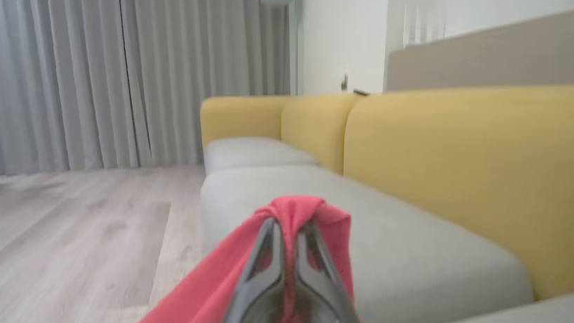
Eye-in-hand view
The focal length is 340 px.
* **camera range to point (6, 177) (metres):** 2.94
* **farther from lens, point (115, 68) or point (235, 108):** point (115, 68)
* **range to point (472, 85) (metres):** 1.28
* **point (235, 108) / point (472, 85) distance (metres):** 1.82
